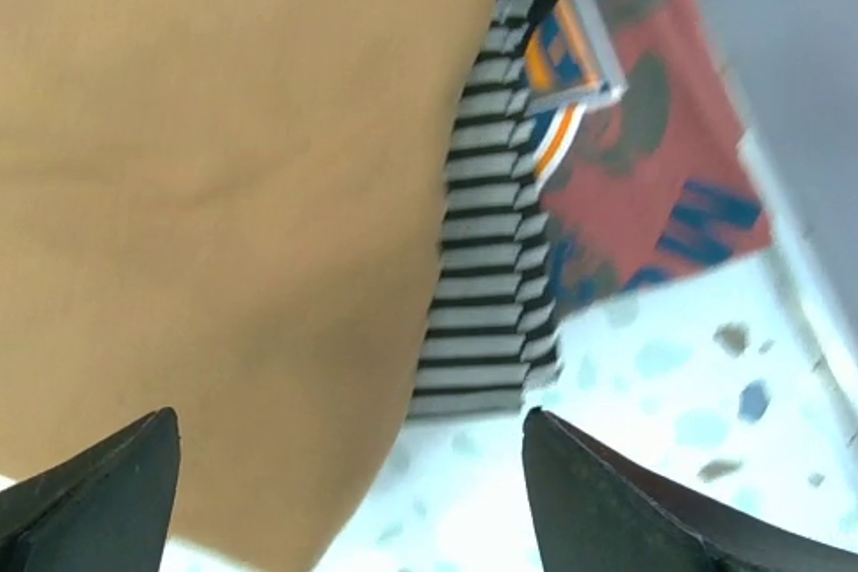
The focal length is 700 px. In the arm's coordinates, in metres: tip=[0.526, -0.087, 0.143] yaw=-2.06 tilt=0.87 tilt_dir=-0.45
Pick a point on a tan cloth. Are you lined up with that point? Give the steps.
Tan cloth: pixel (121, 169)
Going straight down, the gripper lands at: (360, 404)
Offset right in the picture ≈ -0.066 m
Offset up in the picture ≈ 0.067 m
Picture right, in the arm's axes = (cos(yaw), sin(yaw)) = (cos(-2.06), sin(-2.06)) = (-0.470, -0.883)
Picture up, in the arm's axes = (-sin(yaw), cos(yaw)) = (0.883, -0.470)
Move = offset right × picture right + offset up × picture up = -0.066 × (-0.470, -0.883) + 0.067 × (0.883, -0.470) = (0.090, 0.027) m
Target = tip + move = (0.526, -0.087) + (0.090, 0.027) = (0.616, -0.060) m
Distance to move = √(0.090² + 0.027²) = 0.094 m
Lined up (within 0.02 m)? 0.094 ≥ 0.02, so no
